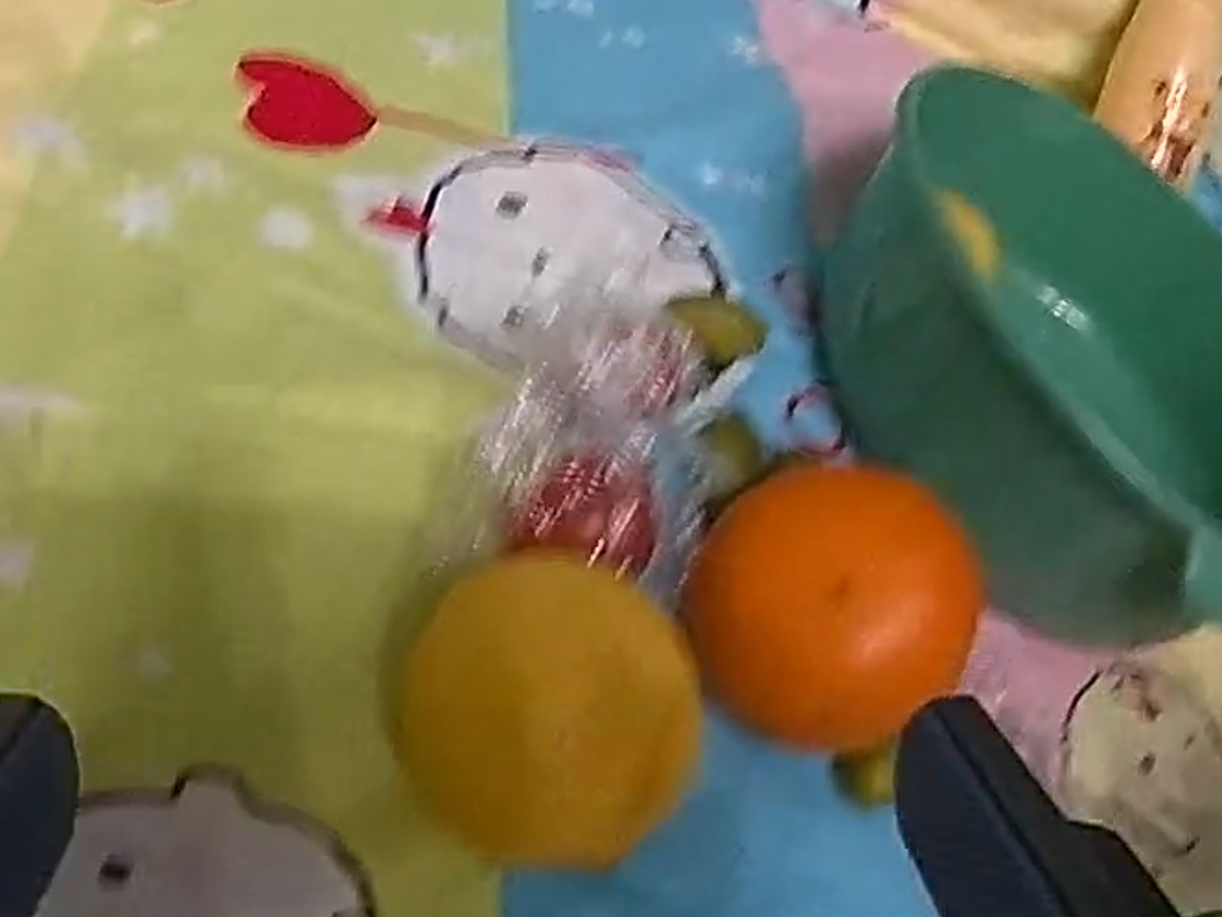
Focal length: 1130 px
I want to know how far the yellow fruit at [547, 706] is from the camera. The yellow fruit at [547, 706] sits about 0.180 meters away.
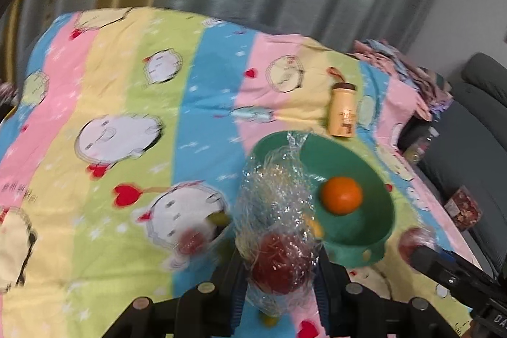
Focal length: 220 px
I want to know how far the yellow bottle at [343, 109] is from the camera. The yellow bottle at [343, 109] sits about 0.504 meters away.
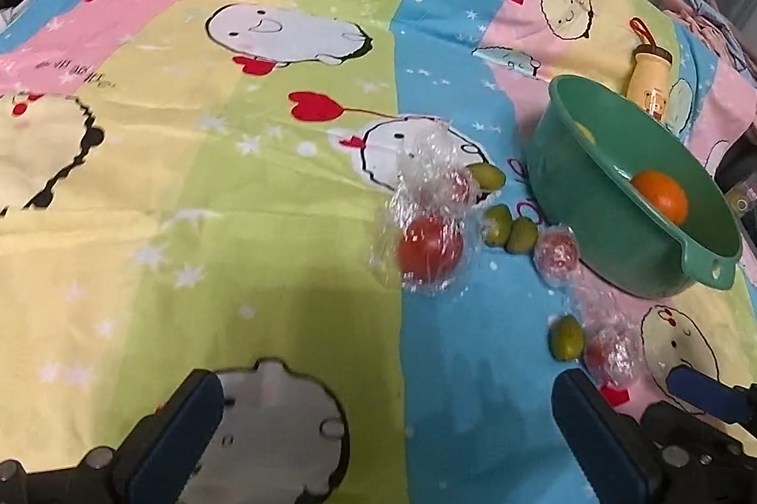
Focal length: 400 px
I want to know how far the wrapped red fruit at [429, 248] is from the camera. The wrapped red fruit at [429, 248] sits about 0.190 meters away.
